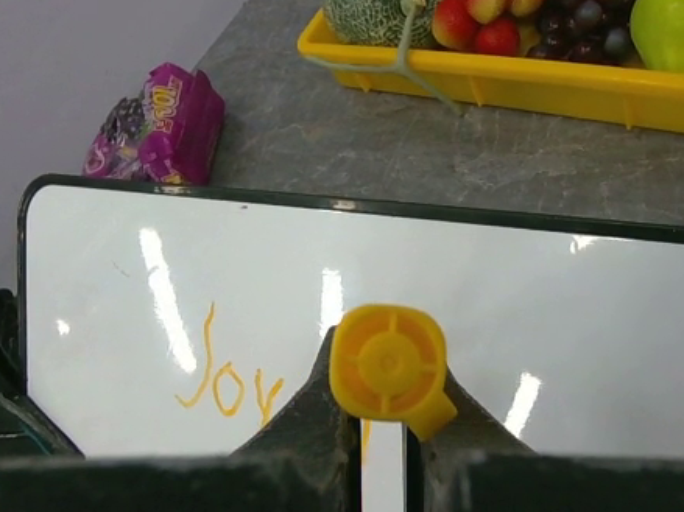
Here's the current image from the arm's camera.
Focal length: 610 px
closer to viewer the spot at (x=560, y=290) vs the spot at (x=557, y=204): the spot at (x=560, y=290)
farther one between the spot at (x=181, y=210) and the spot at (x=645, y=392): the spot at (x=181, y=210)
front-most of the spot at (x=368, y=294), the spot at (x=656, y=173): the spot at (x=368, y=294)
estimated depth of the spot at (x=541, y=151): 0.452 m
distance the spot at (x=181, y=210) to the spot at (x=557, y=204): 0.266 m
